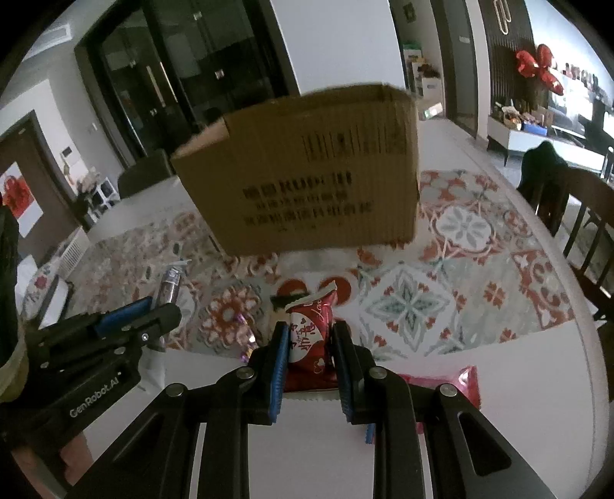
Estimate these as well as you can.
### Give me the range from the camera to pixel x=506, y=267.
18.6 centimeters.

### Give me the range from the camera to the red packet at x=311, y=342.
10.6 centimeters.

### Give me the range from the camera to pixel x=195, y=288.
27.7 centimeters.

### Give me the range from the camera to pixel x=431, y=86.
219.8 centimeters.

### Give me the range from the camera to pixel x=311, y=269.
25.1 centimeters.

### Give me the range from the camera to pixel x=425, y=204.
27.5 centimeters.

